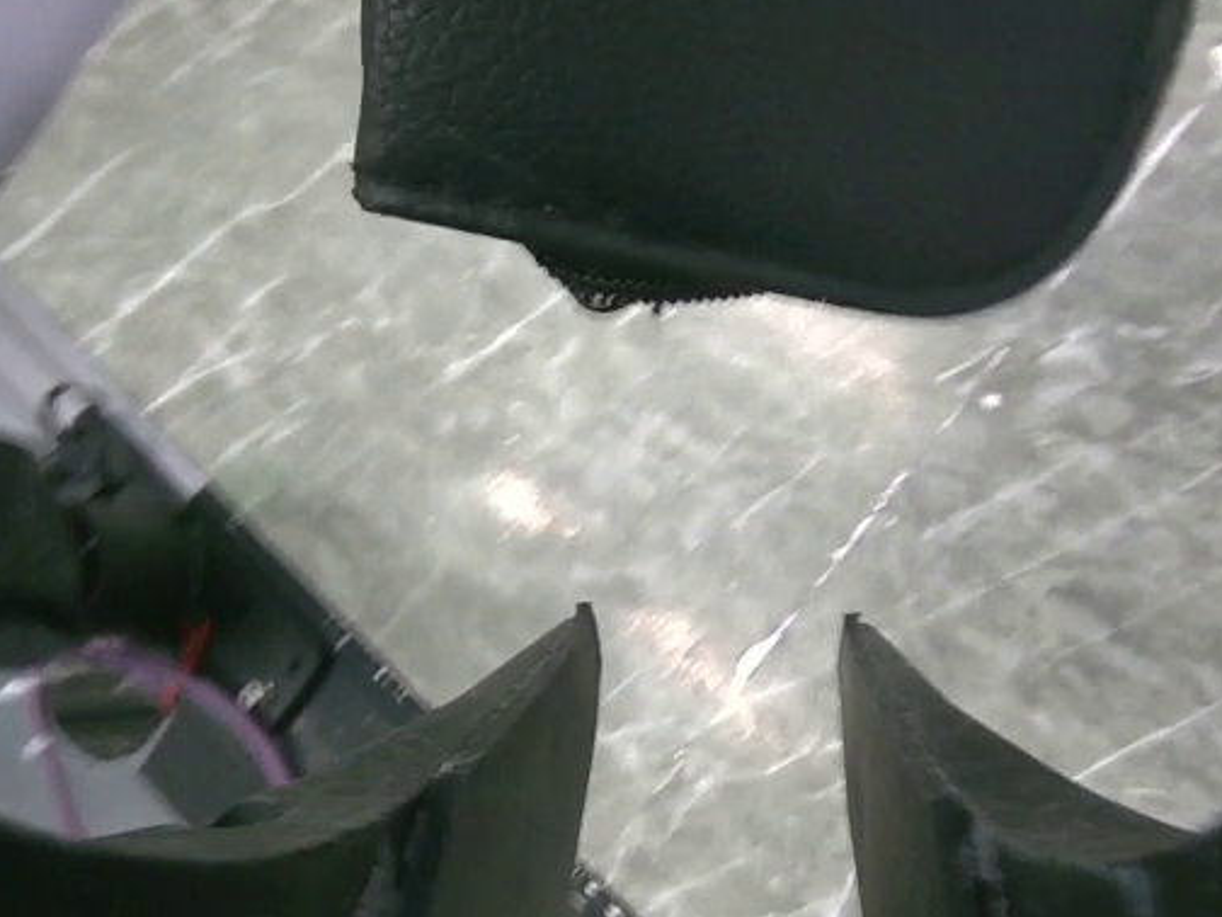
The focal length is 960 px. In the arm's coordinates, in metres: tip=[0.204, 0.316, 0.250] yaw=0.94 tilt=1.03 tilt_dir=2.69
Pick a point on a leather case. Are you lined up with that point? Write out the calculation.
Leather case: at (866, 129)
Going straight down, the gripper lands at: (912, 647)
Error right in the picture ~ 0.034 m (as if seen from straight overhead; perspective puts the point's pixel left of the landing spot)
Error up in the picture ~ 0.052 m
Picture right, in the arm's axes = (cos(yaw), sin(yaw)) = (cos(0.94), sin(0.94)) = (0.590, 0.808)
Picture up, in the arm's axes = (-sin(yaw), cos(yaw)) = (-0.808, 0.590)
Move = error right * picture right + error up * picture up = 0.034 * (0.590, 0.808) + 0.052 * (-0.808, 0.590) = (-0.022, 0.058) m
Target = tip + move = (0.204, 0.316) + (-0.022, 0.058) = (0.182, 0.374) m
Length of the move = sqrt((-0.022)**2 + 0.058**2) = 0.062 m
Lined up (within 0.02 m)? 0.062 >= 0.02, so no
